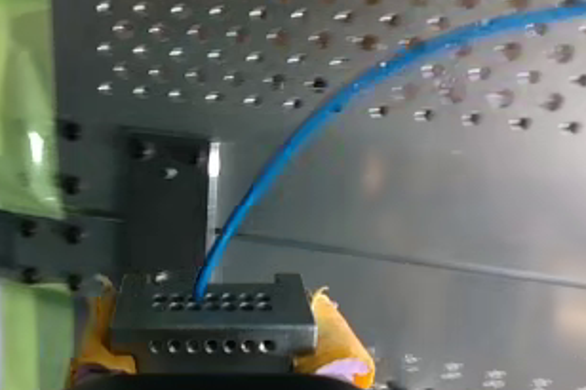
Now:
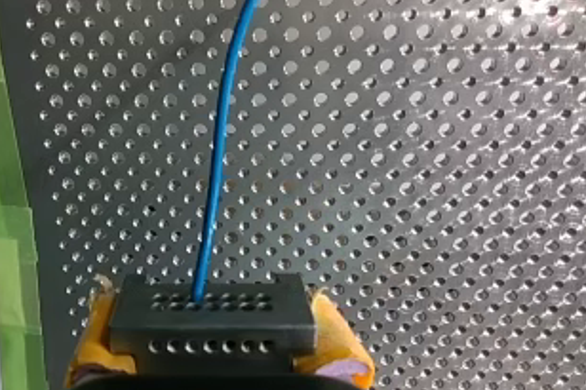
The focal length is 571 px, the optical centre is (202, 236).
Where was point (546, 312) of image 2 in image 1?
out of view
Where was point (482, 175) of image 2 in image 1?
out of view
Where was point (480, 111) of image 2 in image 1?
out of view
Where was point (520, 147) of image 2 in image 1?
out of view
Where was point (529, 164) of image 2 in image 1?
out of view
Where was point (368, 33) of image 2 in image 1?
out of view
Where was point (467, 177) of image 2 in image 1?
out of view
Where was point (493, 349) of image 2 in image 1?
out of view
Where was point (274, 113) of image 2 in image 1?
out of view
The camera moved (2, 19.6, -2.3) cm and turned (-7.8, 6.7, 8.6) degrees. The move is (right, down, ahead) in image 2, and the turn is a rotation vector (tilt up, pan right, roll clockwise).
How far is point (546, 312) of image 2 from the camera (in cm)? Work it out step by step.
Match in image 1: out of view, so can't triangulate
Depth by eye ≈ 41.6 cm
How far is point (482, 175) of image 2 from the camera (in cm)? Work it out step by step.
Match in image 1: out of view, so can't triangulate
Depth by eye ≈ 38.1 cm
